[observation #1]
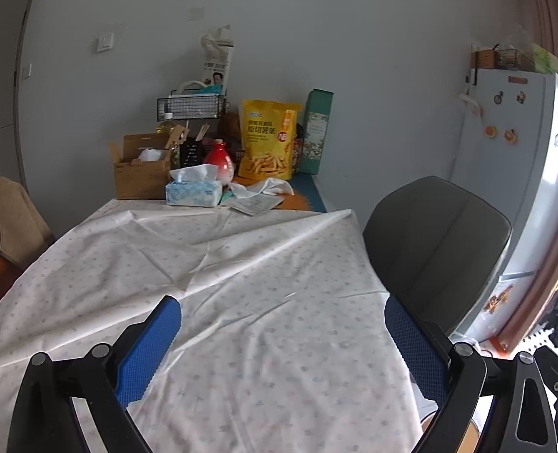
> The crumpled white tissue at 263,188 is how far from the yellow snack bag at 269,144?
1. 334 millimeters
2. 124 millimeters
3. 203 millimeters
3.
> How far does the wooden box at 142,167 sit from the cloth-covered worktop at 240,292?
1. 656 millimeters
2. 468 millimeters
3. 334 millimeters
2.
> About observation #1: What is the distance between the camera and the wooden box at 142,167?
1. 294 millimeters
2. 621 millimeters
2.
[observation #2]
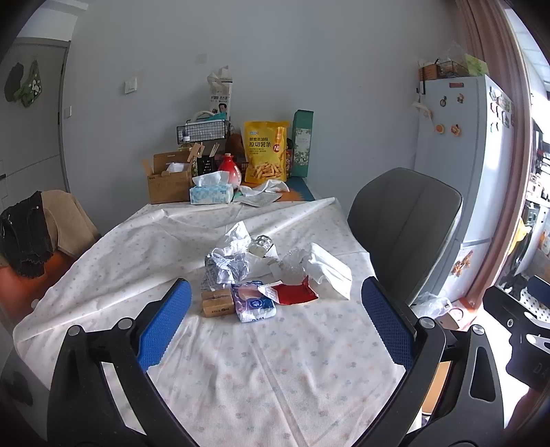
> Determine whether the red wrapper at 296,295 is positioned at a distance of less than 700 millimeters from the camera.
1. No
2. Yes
2.
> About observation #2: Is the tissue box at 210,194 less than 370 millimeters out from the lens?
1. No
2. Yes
1.
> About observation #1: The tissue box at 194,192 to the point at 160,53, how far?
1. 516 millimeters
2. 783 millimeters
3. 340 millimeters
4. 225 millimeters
2.
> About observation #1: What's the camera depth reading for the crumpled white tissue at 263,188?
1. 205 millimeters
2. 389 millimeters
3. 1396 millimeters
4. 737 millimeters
4.
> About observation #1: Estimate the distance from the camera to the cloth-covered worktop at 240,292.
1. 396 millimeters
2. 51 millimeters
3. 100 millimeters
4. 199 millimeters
1.
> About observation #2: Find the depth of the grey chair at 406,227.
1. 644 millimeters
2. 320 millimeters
1.
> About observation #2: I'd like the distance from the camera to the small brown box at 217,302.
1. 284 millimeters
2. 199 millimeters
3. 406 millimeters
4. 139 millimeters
1.
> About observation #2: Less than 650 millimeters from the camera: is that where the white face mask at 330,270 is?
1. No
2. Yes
2.
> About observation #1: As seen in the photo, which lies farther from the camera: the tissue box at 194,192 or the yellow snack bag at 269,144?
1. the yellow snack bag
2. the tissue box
1.
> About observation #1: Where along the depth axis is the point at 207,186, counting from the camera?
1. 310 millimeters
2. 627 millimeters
2.
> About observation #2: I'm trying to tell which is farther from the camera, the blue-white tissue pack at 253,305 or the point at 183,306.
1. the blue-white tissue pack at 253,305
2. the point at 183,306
1.
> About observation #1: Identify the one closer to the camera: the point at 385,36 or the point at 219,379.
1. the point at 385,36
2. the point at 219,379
2.
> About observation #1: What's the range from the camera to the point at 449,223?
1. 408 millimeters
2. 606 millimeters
2.
